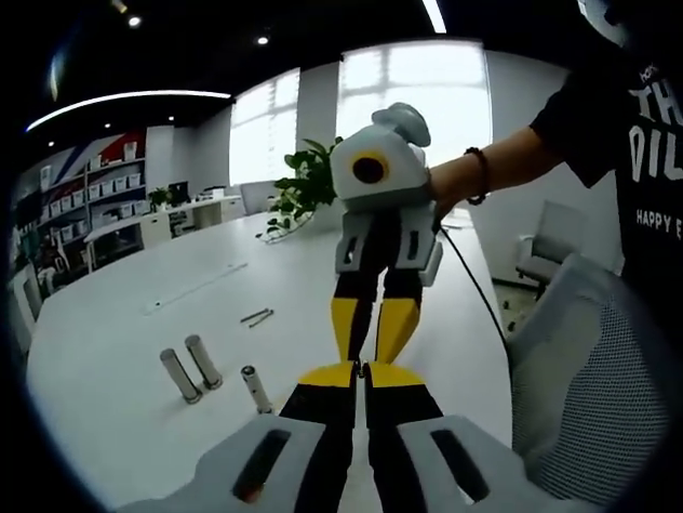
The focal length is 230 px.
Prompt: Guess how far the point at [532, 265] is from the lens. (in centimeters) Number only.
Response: 128.5

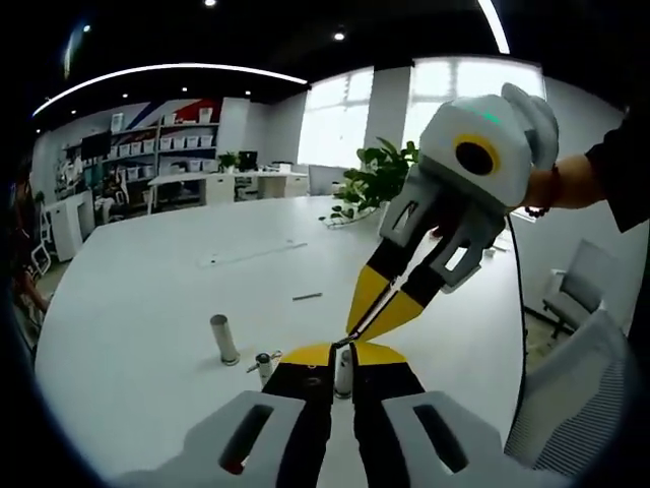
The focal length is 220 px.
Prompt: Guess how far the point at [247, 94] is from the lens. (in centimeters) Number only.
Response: 427.6

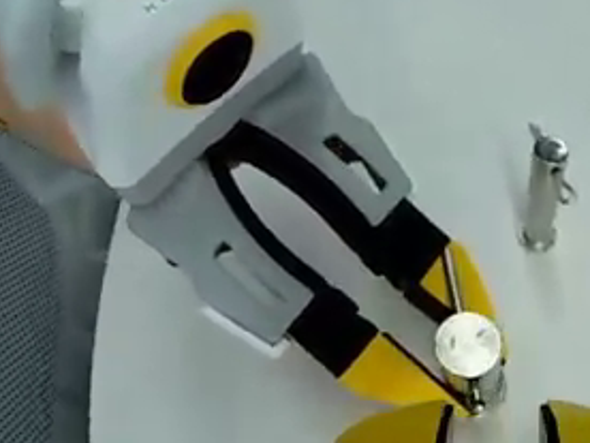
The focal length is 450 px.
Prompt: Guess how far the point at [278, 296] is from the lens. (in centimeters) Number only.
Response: 14.1

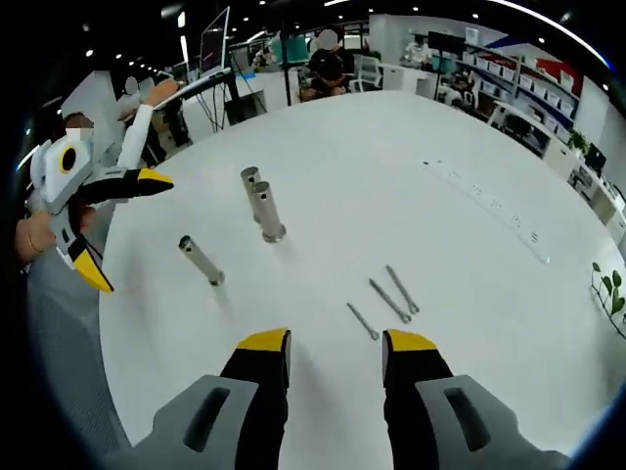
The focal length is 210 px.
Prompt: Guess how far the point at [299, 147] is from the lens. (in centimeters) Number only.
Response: 35.3

